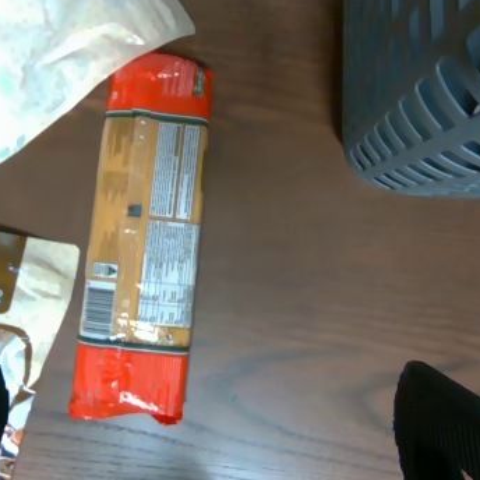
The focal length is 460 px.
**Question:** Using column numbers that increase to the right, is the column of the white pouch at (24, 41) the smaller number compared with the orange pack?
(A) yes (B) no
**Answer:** A

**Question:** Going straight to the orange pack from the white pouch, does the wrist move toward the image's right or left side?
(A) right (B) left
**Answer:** A

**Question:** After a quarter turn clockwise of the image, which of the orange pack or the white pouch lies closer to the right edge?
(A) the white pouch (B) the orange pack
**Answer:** A

